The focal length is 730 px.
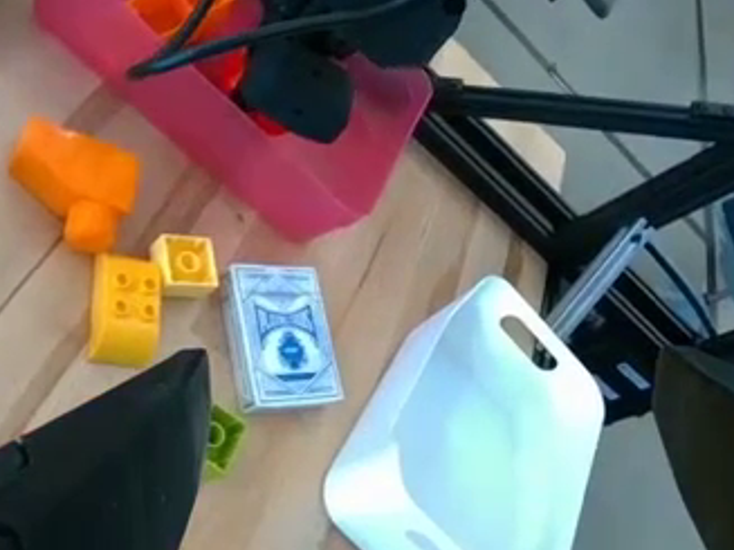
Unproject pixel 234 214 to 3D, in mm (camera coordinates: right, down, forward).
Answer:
(-89, -41, 489)

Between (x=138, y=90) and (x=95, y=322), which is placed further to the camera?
(x=138, y=90)

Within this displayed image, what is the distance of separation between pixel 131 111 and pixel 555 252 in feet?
1.394

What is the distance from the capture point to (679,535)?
2.152 metres

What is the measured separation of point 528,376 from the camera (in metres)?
0.552

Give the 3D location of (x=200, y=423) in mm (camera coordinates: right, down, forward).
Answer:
(-23, 21, 103)

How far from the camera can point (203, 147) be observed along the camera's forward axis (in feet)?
1.546

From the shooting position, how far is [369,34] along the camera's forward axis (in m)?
0.358

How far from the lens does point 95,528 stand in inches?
2.85

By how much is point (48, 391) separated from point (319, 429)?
0.168 m

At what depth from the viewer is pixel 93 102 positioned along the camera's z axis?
1.479 ft

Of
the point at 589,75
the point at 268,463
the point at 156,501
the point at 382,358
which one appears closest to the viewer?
the point at 156,501

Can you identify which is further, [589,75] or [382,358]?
[589,75]

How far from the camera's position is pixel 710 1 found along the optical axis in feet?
15.473

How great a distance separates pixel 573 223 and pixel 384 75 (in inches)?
9.45

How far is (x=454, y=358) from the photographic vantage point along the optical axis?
0.545 meters

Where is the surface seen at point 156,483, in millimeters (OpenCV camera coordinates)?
(-25, 25, 87)

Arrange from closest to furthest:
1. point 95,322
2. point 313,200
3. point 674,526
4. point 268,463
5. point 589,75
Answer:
point 95,322, point 268,463, point 313,200, point 674,526, point 589,75

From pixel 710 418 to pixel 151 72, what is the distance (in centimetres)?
39.0

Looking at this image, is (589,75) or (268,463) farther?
(589,75)

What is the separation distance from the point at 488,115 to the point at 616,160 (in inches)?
95.83

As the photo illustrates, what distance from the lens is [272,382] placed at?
43.8cm

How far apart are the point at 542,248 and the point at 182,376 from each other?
2.128ft
